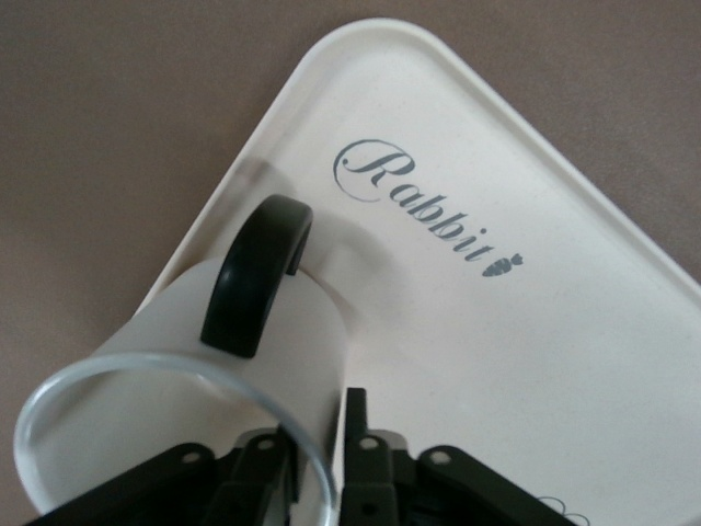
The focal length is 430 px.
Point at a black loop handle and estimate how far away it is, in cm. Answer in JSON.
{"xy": [266, 251], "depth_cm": 11.5}
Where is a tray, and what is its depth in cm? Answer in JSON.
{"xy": [524, 331], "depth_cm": 18.7}
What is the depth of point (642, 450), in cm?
20.9
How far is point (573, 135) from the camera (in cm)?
15.7
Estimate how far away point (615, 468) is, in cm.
21.4
